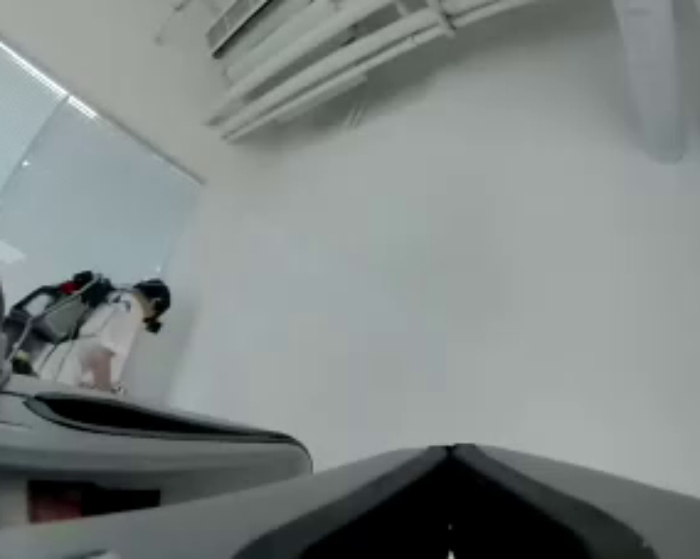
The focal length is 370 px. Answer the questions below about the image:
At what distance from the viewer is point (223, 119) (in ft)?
9.002

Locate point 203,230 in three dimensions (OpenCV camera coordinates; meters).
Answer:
(-1.062, -0.345, 2.706)

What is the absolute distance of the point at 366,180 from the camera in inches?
70.37

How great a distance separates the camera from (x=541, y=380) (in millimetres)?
827

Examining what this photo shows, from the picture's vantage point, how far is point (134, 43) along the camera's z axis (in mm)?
2406

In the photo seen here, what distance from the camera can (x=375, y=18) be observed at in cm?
167.4

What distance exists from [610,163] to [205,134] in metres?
2.764

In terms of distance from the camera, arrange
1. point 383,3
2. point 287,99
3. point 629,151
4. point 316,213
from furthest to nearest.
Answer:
1. point 287,99
2. point 316,213
3. point 383,3
4. point 629,151

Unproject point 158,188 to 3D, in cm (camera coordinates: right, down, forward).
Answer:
(-135.7, -61.8, 256.8)

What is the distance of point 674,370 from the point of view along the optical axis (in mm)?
607

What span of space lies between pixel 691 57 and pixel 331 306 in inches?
65.77

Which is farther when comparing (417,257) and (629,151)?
(417,257)

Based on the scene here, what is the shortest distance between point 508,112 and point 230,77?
1899 mm

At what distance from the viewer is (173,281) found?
2530 mm

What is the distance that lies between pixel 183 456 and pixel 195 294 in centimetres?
270.3

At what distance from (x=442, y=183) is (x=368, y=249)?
40.3cm

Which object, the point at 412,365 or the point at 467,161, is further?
the point at 467,161

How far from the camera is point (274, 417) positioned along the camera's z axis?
149.4 cm

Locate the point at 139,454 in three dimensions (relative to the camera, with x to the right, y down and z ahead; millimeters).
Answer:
(-55, 44, 89)

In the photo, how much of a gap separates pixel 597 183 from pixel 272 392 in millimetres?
1456

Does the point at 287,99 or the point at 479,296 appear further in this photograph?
the point at 287,99

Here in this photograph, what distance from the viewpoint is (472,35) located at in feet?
5.854

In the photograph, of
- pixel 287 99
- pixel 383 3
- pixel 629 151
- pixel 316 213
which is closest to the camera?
pixel 629 151
